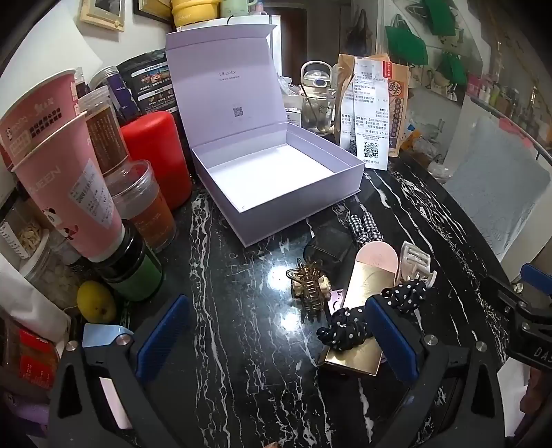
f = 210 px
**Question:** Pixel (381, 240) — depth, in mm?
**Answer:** That's 242 mm.

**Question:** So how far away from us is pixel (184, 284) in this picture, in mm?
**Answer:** 238 mm, roughly.

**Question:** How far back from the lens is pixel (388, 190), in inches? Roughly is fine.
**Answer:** It's roughly 14 in from the lens.

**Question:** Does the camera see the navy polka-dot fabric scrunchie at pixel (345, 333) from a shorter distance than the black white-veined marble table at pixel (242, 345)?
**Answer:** Yes.

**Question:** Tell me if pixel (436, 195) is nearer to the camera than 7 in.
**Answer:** No.

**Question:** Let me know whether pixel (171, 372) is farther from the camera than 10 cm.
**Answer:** Yes.

